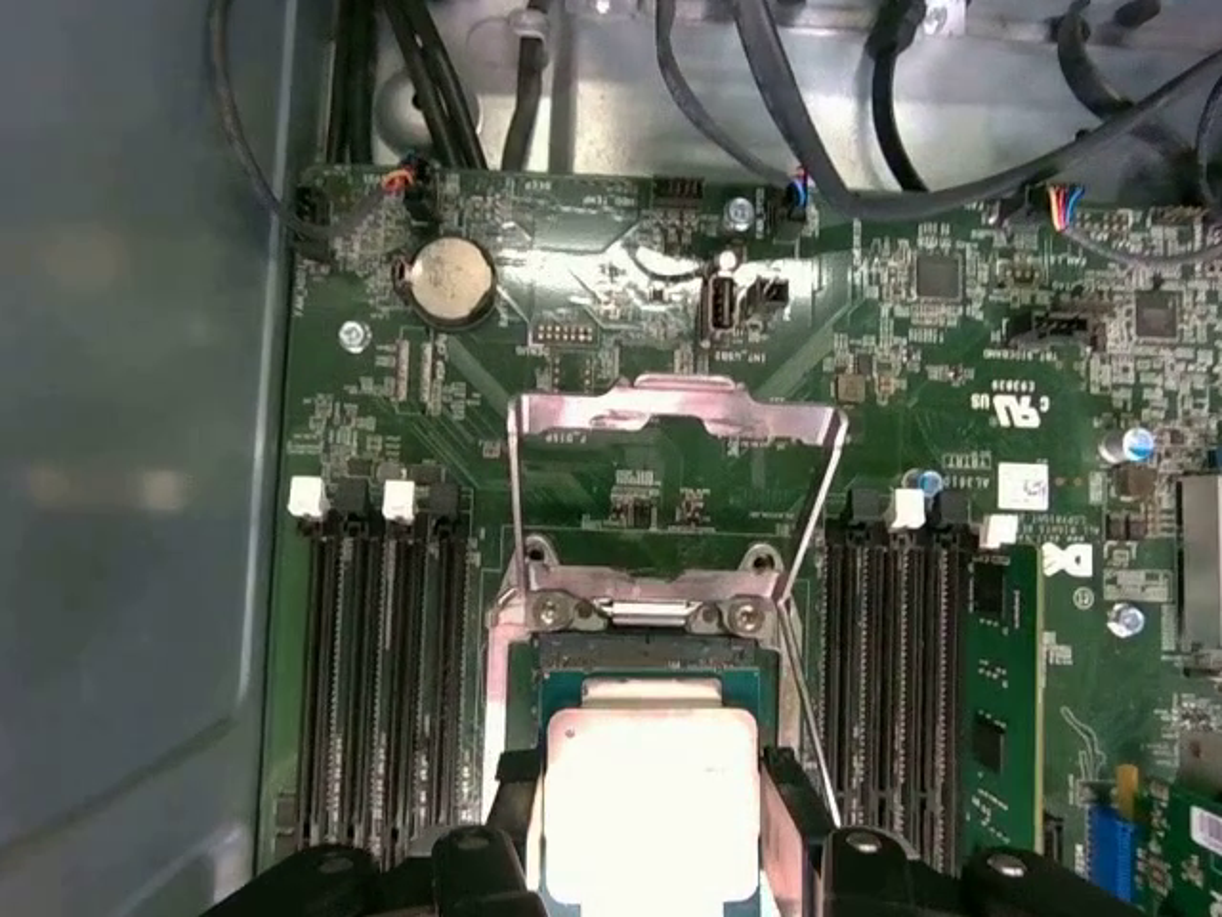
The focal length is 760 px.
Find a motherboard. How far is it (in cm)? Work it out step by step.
Position in the image: (1020, 386)
Opposite edges: (281, 516), (1182, 526)
Size in the image = √((1182 - 281)² + (526 - 516)²) = 901 px
Physical size ≈ 22.4 cm
Distance = focal length × physical size / size in the image = 760 × 22.4 / 901 = 18.9 cm
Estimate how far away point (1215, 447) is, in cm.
19.2
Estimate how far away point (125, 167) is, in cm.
12.2
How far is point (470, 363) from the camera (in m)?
0.187
